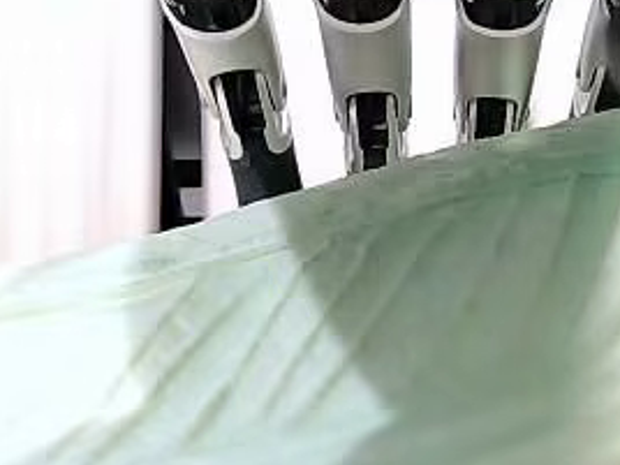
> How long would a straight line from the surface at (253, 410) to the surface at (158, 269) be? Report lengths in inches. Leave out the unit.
1.1
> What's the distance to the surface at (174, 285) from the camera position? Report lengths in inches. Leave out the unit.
4.8
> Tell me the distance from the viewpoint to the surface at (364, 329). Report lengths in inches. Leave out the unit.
4.4
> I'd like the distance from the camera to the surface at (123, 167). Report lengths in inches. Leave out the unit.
6.4
